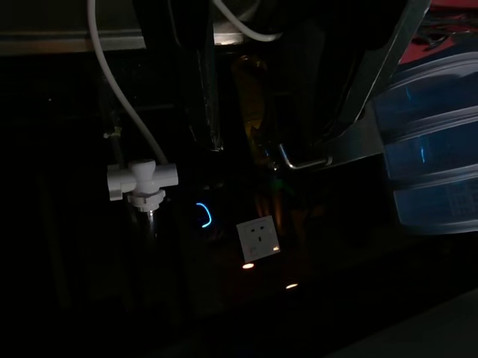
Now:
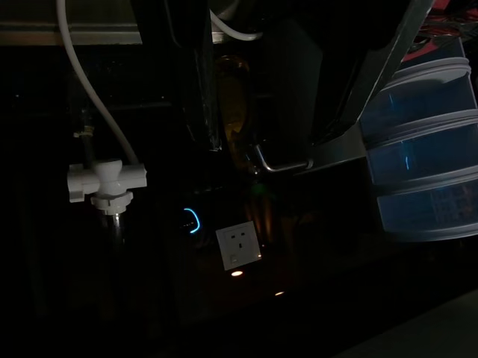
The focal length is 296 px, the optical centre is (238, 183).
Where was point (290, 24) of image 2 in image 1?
[309, 25]
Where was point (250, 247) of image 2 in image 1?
[269, 241]
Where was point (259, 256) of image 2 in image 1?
[277, 249]
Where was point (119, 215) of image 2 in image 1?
[152, 211]
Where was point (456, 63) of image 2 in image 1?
[475, 58]
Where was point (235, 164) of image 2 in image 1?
[255, 161]
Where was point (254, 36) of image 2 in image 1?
[273, 36]
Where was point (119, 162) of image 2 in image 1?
[153, 162]
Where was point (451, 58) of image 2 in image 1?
[469, 53]
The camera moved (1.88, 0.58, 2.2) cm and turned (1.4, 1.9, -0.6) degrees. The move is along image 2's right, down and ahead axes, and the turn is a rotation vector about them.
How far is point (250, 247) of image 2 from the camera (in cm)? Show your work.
Match in image 1: (269, 241)
Lens distortion: small
Corrected for the turn = (269, 241) rotated by (-1.4, -1.9, 0.6) degrees = (259, 249)
Disparity in x = 259 - 250 = 9 px, too small to triangulate
Estimated depth ≈ 59.8 cm
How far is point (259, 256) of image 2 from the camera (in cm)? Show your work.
Match in image 1: (277, 249)
Lens distortion: small
Corrected for the turn = (277, 249) rotated by (-1.4, -1.9, 0.6) degrees = (267, 257)
Disparity in x = 267 - 259 = 8 px, too small to triangulate
Estimated depth ≈ 60.3 cm
